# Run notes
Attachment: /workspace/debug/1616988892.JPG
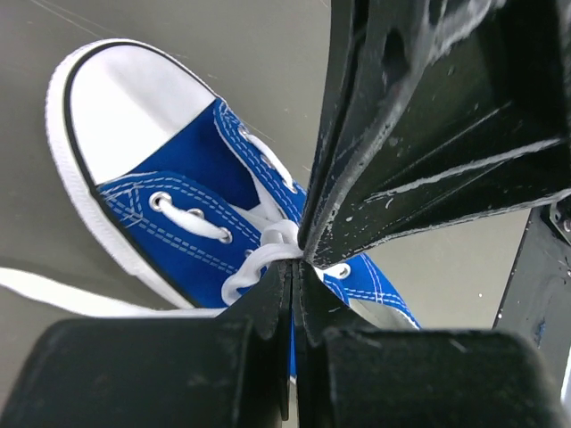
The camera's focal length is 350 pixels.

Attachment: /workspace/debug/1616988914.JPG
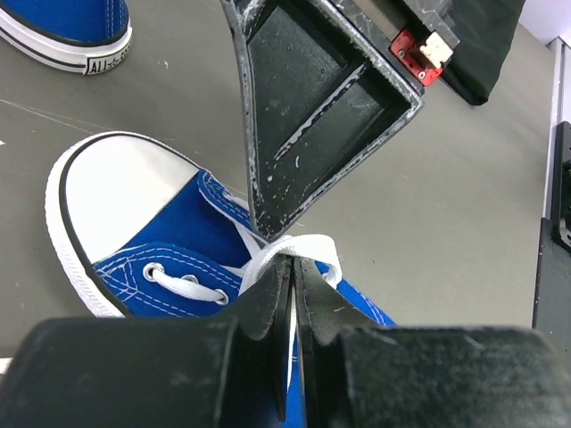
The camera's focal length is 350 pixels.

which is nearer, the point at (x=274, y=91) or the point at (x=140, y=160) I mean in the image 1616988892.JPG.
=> the point at (x=140, y=160)
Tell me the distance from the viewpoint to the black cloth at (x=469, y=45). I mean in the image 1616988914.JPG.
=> 40.4cm
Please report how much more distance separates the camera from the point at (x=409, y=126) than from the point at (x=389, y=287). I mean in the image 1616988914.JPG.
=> 7.5cm
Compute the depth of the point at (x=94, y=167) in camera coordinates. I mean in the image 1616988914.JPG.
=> 16.2cm
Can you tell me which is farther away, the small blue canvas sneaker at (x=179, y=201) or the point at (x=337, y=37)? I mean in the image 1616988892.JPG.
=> the small blue canvas sneaker at (x=179, y=201)
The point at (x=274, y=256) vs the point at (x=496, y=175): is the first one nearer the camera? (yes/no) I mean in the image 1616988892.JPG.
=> no
